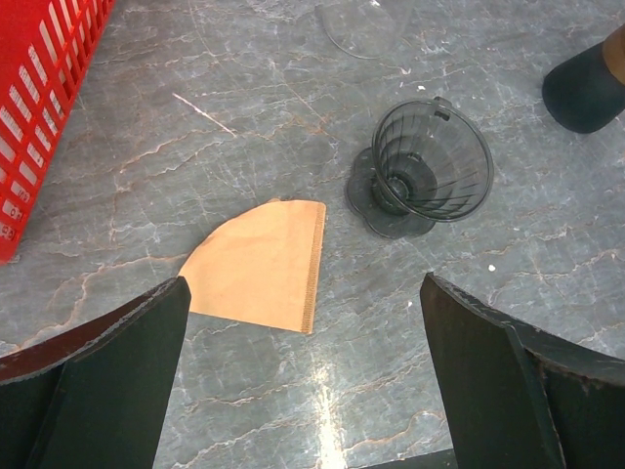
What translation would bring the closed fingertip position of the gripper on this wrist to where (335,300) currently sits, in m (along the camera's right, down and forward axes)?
(0.022, 0.038, 0.215)

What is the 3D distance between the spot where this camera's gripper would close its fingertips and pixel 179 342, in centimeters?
4.6

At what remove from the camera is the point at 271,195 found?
0.38 m

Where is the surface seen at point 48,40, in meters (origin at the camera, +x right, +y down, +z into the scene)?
(-0.172, -0.126, 0.271)

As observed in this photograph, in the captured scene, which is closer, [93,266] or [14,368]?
[14,368]

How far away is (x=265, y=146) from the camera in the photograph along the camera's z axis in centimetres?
38.8

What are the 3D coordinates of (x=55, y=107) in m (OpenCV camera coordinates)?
(-0.192, -0.095, 0.312)

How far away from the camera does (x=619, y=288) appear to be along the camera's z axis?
44.7 centimetres

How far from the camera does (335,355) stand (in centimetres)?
35.1

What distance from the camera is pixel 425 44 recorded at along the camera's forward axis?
473 millimetres

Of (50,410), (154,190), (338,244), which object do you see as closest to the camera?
(50,410)

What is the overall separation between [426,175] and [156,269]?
0.25 m

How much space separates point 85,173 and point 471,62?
421mm

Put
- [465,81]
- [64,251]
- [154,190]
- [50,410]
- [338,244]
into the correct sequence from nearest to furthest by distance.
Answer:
[50,410] → [64,251] → [154,190] → [338,244] → [465,81]

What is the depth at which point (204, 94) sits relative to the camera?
1.270 ft

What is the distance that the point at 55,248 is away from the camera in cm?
32.0

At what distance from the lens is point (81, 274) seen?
0.32 metres

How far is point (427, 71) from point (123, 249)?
36.0cm

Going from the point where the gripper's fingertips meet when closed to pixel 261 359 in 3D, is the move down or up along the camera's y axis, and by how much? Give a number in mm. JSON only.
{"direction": "down", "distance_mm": 80}

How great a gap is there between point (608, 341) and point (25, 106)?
542 mm

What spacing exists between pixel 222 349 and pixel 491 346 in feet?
0.88

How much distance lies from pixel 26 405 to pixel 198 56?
392 millimetres

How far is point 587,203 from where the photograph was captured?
469 mm

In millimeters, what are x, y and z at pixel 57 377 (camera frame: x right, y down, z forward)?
(-43, 24, 70)

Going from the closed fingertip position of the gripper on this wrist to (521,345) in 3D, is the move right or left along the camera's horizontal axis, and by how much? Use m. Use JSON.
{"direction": "right", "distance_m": 0.045}

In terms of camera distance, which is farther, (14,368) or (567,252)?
(567,252)
